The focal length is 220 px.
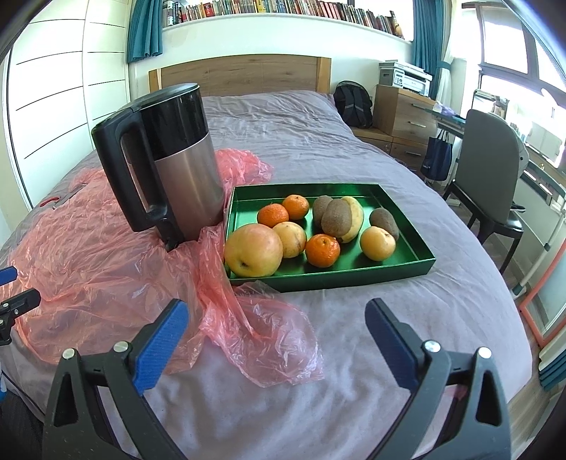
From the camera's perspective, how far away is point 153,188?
25.0cm

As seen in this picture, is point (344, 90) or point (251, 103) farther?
point (344, 90)

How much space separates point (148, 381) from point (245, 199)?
0.381m

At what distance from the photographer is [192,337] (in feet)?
0.642

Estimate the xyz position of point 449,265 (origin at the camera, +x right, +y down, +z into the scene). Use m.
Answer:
(0.283, 0.046, 0.271)

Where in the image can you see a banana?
(356, 216)

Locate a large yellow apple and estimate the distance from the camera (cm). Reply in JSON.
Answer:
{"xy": [253, 256], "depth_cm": 23.8}

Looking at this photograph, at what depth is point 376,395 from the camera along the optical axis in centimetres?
15.1

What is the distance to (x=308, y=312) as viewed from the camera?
0.230 metres

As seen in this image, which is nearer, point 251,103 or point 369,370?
point 369,370

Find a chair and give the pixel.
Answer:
[492,177]

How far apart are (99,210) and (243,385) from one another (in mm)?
486

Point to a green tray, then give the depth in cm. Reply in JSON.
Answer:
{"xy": [407, 267], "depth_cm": 25.6}

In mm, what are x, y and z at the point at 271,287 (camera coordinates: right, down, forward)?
(-5, 56, 237)

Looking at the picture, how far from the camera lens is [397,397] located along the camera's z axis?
0.474ft

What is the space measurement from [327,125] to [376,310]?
1198mm

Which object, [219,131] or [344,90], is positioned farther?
[344,90]

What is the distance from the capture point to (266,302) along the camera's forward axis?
226mm

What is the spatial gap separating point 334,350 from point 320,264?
0.117 m

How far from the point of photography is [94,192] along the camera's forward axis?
0.449 metres

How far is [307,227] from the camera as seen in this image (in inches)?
13.97
